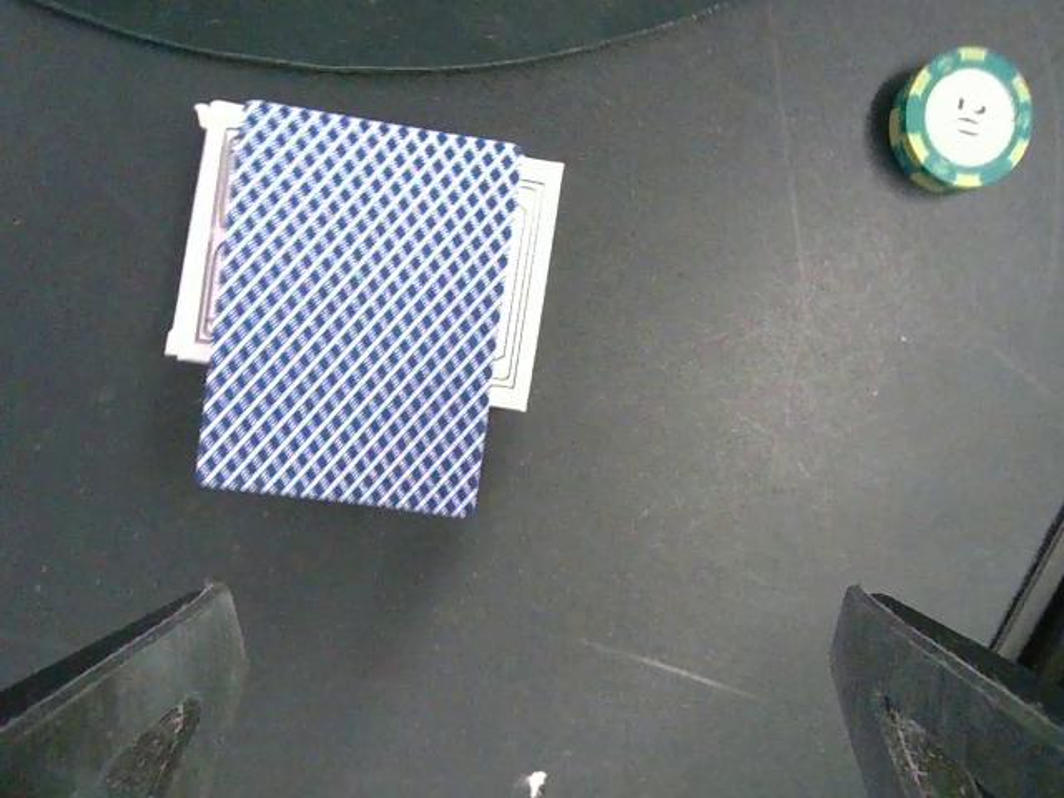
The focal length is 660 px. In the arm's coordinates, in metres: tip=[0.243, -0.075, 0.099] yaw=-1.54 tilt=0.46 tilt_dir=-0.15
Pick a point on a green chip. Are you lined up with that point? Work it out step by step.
Green chip: pixel (966, 120)
Where the gripper would land: (511, 518)
Gap right in the image ≈ 0.131 m
Gap up in the image ≈ 0.116 m
Image right, in the arm's axes = (cos(yaw), sin(yaw)) = (cos(-1.54), sin(-1.54)) = (0.031, -1.000)
Image up, in the arm's axes = (-sin(yaw), cos(yaw)) = (1.000, 0.031)
Move = gap right · image right + gap up · image up = 0.131 · (0.031, -1.000) + 0.116 · (1.000, 0.031) = (0.120, -0.127) m
Goal = tip + move = (0.243, -0.075) + (0.120, -0.127) = (0.363, -0.202) m
Length of the move = √(0.120² + (-0.127)²) = 0.175 m
Lined up (within 0.02 m)? 0.175 ≥ 0.02, so no
